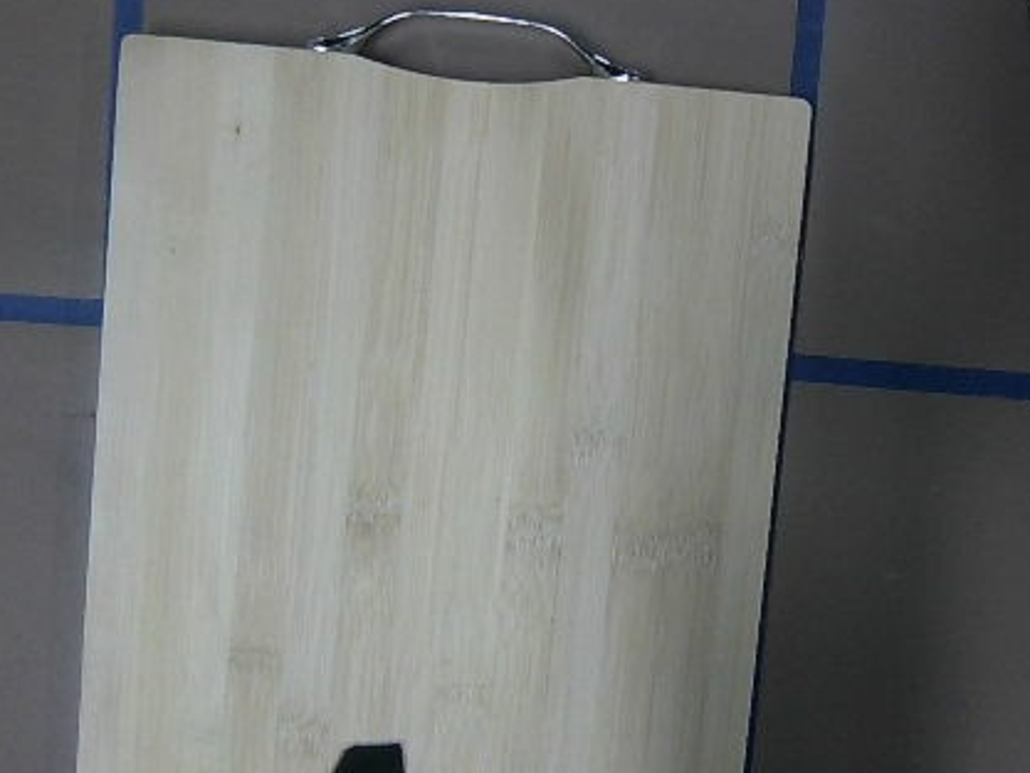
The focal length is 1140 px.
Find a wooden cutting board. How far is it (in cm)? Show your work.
Pixel: (453, 507)
Endpoints: (92, 491), (767, 533)
Size in the image = sqrt((767 - 92)^2 + (533 - 491)^2) = 676 px
Physical size ≈ 24.1 cm
Depth = focal length * physical size / size in the image = 1140 * 24.1 / 676 = 40.6 cm
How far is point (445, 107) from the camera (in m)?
0.40
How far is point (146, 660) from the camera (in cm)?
41.0
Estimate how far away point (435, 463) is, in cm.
40.4
